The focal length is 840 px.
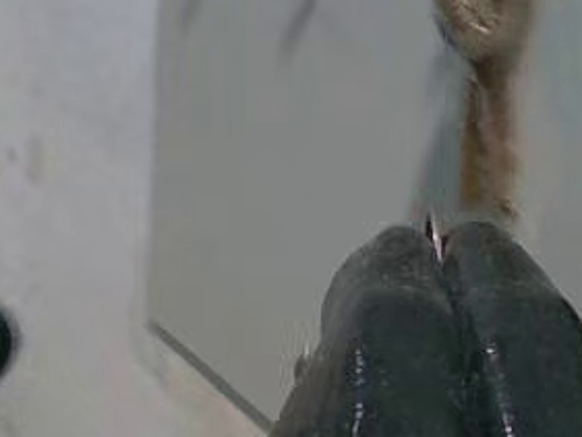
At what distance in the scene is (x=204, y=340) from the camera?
315mm

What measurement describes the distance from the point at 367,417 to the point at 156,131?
282 mm

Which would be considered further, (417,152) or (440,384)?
(417,152)

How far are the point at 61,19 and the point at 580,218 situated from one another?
32.9cm

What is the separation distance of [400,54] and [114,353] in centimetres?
25.2

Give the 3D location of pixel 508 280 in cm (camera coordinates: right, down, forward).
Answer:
(2.1, 0.6, 7.8)

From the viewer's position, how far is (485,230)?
0.096 m

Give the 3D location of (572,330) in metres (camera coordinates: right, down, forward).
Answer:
(0.025, 0.010, 0.071)

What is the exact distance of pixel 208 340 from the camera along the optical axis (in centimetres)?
31.2

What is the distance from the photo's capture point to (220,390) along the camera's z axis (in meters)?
0.308

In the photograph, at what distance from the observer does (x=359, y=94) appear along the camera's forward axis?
0.213 metres

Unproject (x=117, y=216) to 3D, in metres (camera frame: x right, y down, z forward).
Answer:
(-0.076, -0.001, 0.381)

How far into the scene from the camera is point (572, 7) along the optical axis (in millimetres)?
149

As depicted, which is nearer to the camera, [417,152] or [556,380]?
[556,380]

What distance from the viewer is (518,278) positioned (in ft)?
0.258

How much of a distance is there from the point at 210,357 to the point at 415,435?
10.06 inches

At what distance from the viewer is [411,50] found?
19.2 cm

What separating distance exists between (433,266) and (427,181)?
0.349ft

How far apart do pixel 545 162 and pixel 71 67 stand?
11.92 inches

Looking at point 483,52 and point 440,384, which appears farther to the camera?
point 483,52

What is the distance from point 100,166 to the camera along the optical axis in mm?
393
